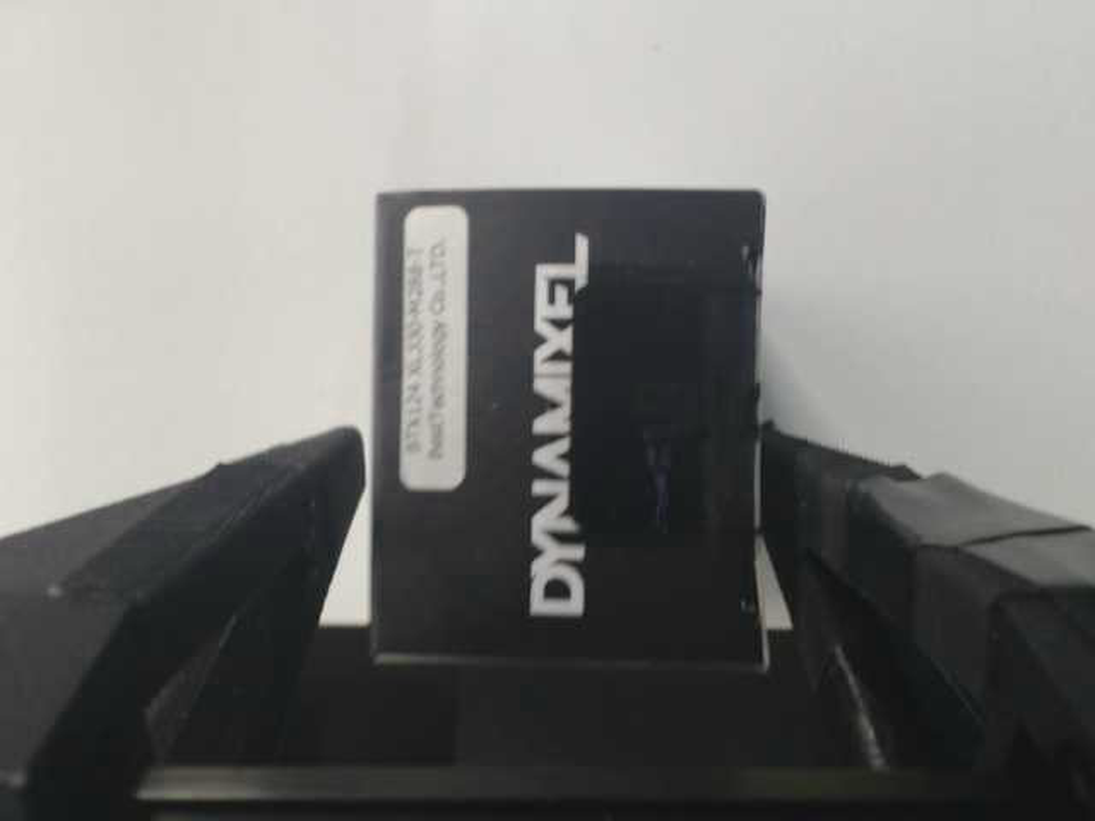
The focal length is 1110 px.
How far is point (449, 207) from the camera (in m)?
0.132
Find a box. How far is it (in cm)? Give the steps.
Position in the image: (479, 513)
Opposite edges: (568, 190), (568, 664)
Apparent size = 664 − 190 = 474 px
Actual size ≈ 5.5 cm
Distance from the camera = focal length × actual size ÷ apparent size = 1110 × 5.5 ÷ 474 = 12.9 cm
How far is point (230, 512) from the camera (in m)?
0.108
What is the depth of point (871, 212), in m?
0.187
